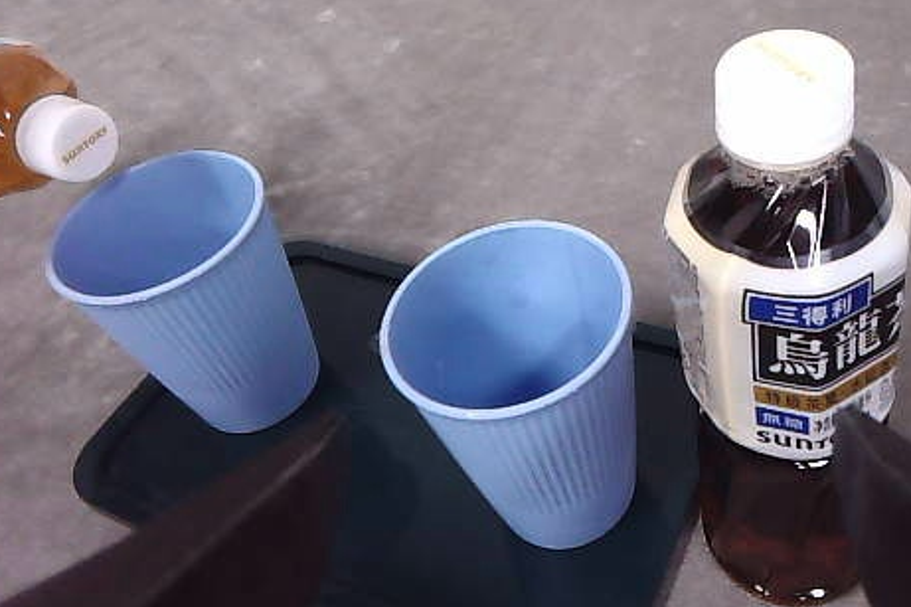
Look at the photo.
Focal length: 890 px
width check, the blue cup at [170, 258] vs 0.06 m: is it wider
yes
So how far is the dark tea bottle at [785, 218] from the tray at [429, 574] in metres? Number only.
0.217
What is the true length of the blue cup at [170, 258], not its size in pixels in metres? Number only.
0.119
